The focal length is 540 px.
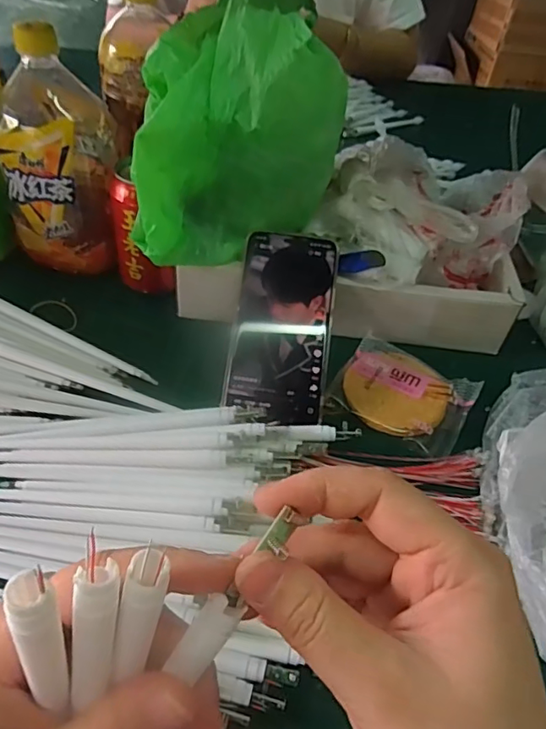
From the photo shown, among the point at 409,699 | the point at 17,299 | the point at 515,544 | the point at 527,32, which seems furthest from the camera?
the point at 527,32

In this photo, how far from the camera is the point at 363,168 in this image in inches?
18.81

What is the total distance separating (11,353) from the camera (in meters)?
0.422

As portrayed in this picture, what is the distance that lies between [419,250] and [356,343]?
0.315ft

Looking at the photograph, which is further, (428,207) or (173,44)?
(428,207)

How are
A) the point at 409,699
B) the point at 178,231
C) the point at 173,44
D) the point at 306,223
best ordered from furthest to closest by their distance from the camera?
the point at 306,223 > the point at 178,231 > the point at 173,44 > the point at 409,699

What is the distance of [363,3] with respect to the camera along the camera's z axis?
3.153 ft

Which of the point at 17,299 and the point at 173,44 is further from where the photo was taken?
the point at 17,299

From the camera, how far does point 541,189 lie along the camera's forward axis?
52.1 cm

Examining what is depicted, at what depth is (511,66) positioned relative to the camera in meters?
2.233

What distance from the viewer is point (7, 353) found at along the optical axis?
1.379 feet

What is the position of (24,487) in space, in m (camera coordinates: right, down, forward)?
(-0.167, 0.082, 0.361)

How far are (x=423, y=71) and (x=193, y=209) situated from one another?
7.757 feet

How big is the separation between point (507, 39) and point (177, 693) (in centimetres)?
263.2

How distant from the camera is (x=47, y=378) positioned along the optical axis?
417 mm

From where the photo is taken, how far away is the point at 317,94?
0.357 meters

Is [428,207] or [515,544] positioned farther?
[428,207]

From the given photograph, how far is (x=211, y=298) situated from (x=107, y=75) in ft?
0.775

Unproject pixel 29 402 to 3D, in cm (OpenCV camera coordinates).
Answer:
(-18.5, 2.8, 40.7)

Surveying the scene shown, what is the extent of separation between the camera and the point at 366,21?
0.978 m

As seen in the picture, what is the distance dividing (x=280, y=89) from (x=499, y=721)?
34.2 cm

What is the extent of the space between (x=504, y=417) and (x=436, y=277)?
0.151 meters

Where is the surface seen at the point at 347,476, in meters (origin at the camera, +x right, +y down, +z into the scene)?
(0.023, 0.034, 0.162)
